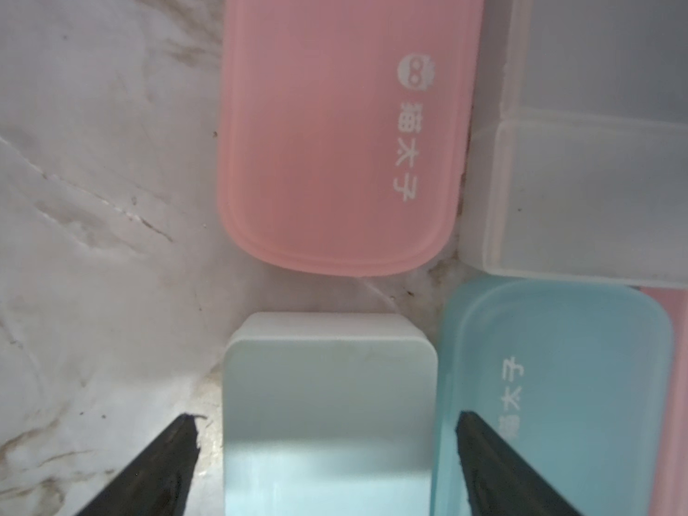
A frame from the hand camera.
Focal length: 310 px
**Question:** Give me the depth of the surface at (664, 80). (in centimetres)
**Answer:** I'd estimate 9.2 cm.

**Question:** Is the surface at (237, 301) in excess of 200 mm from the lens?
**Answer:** No

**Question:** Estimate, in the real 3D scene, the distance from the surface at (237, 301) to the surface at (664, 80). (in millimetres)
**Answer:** 144 mm or so.

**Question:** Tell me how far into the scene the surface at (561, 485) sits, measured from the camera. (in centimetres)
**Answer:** Maybe 11.1 cm.

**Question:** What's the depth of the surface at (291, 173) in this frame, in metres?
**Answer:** Depth: 0.091 m.

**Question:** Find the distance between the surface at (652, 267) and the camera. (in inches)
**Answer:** Its depth is about 3.9 in.

